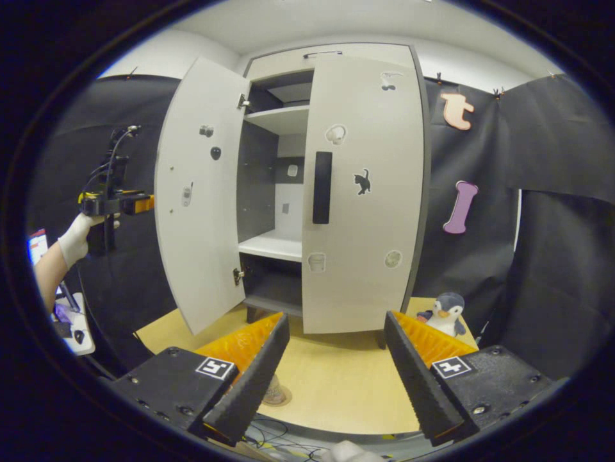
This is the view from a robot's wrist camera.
**Question:** Order the spot at (318, 375) and the spot at (273, 267) by distance to the camera: which is closest? Answer in a sentence.
**Answer:** The spot at (318, 375) is in front.

**Question:** Checking: how far is the spot at (328, 256) from my camera right now, in cm? Tell me briefly.
**Answer:** 45 cm, roughly.

**Question:** At what distance from the camera does the spot at (353, 198) appear, in cm? Tell me briefly.
**Answer:** Close to 41 cm.

**Question:** Next, the distance between the spot at (273, 267) and the spot at (412, 245). In cm, please. Tell me briefly.
**Answer:** ~60 cm

**Question:** What is the true 3D distance from the spot at (353, 198) to the spot at (327, 169), in cm? Answer in a sentence.
**Answer:** I get 9 cm.

